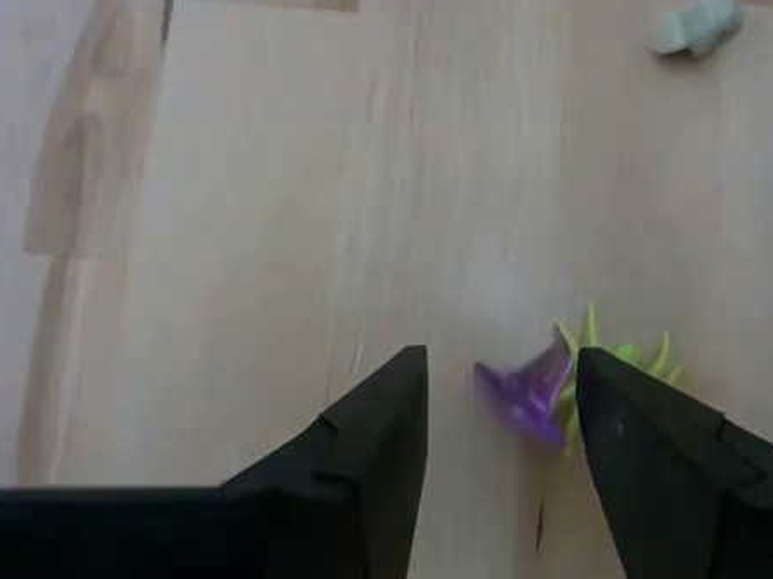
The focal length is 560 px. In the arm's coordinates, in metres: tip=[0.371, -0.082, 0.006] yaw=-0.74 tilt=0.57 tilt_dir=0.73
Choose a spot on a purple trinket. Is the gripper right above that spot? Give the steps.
Purple trinket: pixel (526, 396)
Where the gripper would land: (498, 374)
Gap right in the image ≈ 0.006 m
Gap up in the image ≈ -0.004 m
Image right, in the arm's axes = (cos(yaw), sin(yaw)) = (cos(-0.74), sin(-0.74)) = (0.738, -0.674)
Image up, in the arm's axes = (-sin(yaw), cos(yaw)) = (0.674, 0.738)
Move = gap right × image right + gap up × image up = 0.006 × (0.738, -0.674) + (-0.004) × (0.674, 0.738) = (0.002, -0.007) m
New position = tip + move = (0.371, -0.082) + (0.002, -0.007) = (0.373, -0.089) m
Distance to move = √(0.002² + (-0.007)²) = 0.007 m
Lined up (within 0.02 m)? 0.007 < 0.02, so yes
